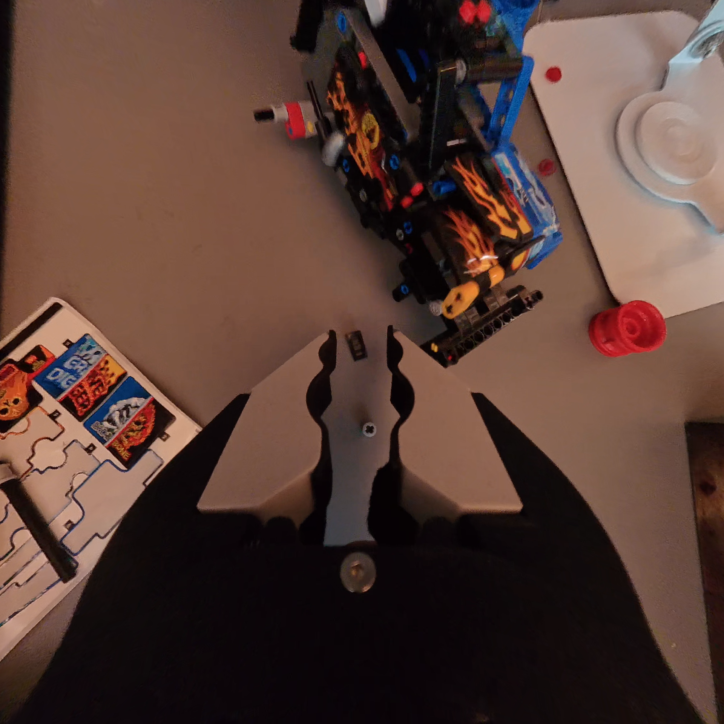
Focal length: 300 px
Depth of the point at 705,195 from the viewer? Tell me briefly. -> Estimated at 20.9 centimeters.
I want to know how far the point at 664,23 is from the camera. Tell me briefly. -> 23.4 centimeters.
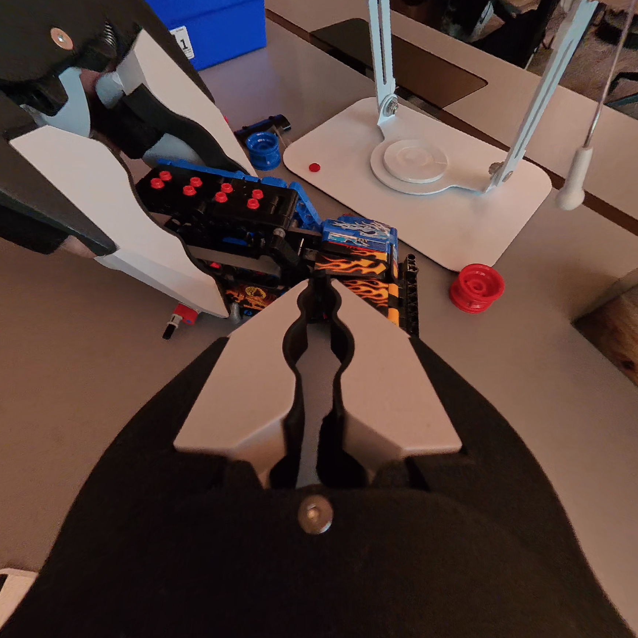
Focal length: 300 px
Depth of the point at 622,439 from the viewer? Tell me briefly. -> Estimated at 17.9 centimeters.
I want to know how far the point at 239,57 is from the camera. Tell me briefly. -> 39.0 centimeters.
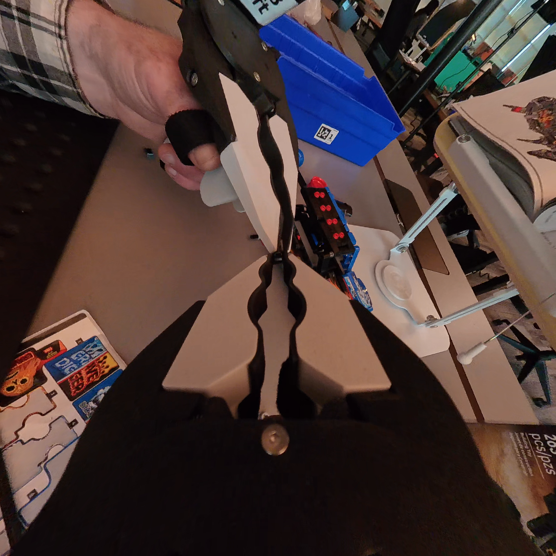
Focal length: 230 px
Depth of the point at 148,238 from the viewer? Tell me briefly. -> Estimated at 23.3 centimeters.
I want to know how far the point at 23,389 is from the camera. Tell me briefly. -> 15.0 centimeters.
